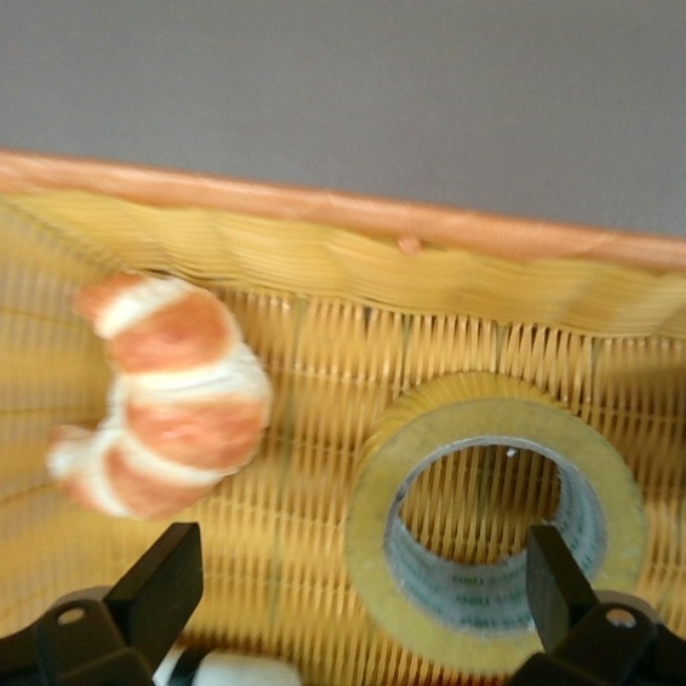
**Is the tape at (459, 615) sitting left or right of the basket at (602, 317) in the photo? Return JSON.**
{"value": "left"}

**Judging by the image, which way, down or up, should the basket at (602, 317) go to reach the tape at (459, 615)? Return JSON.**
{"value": "down"}

